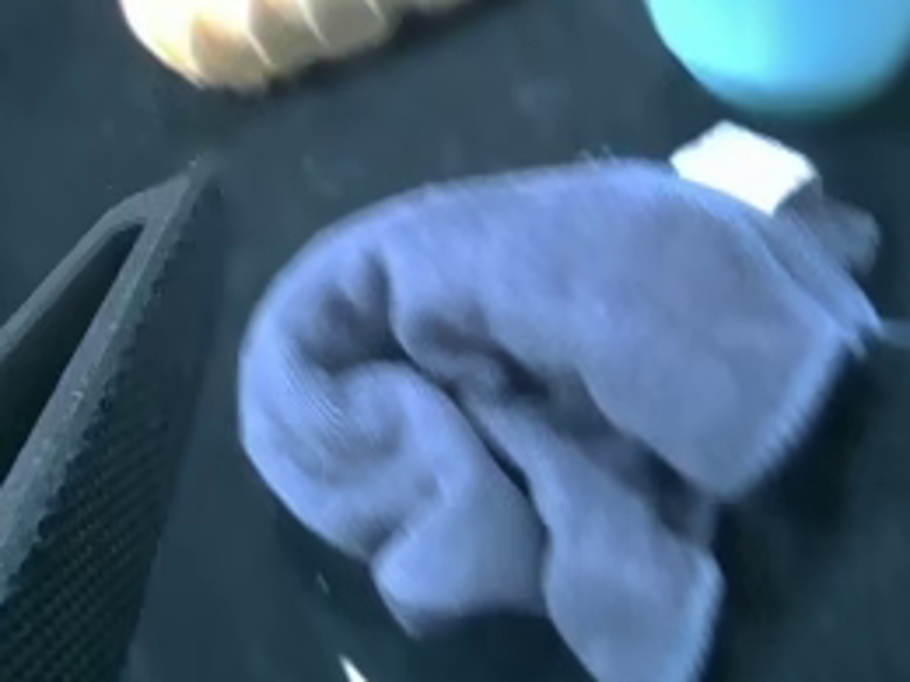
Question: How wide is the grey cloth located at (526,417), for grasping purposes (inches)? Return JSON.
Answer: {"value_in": 4.7}

